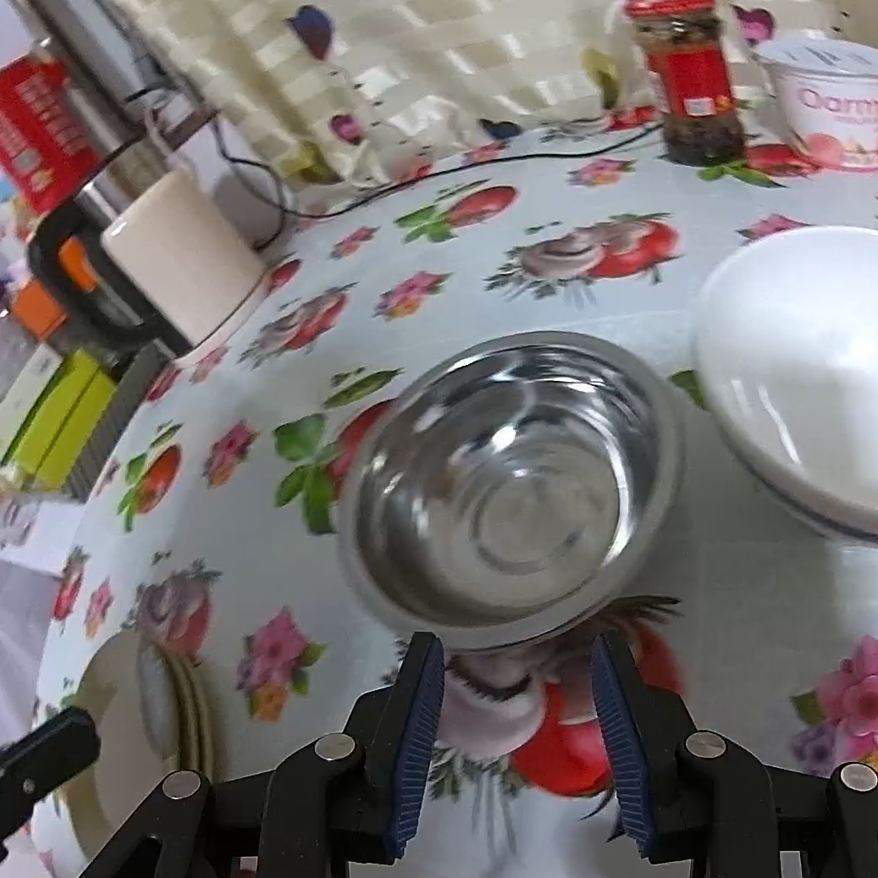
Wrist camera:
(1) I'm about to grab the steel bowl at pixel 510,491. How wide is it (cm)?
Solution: 12.6cm
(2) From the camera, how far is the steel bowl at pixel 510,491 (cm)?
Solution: 22.1cm
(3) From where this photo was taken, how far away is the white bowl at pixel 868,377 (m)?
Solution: 0.136m
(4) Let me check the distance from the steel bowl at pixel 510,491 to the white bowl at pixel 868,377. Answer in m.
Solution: 0.148m
